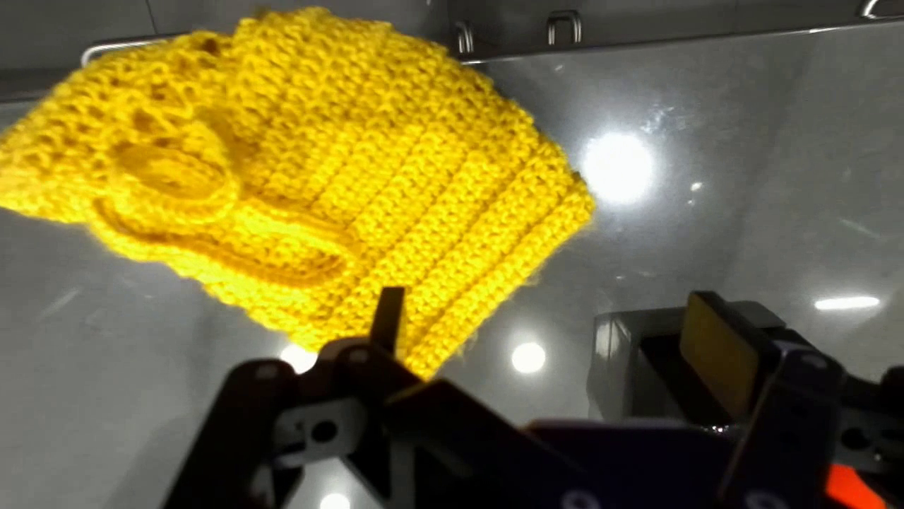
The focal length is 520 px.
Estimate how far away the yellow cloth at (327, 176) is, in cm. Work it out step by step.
True size ~ 21.5 cm
Opposite edges: (88, 65), (535, 273)
Size in pixels = sqrt((535 - 88)**2 + (273 - 65)**2) = 493 px
Distance = focal length * true size / size in pixels = 520 * 21.5 / 493 = 22.7 cm
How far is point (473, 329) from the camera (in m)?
0.281
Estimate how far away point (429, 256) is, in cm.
26.5
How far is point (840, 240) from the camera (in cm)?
29.5
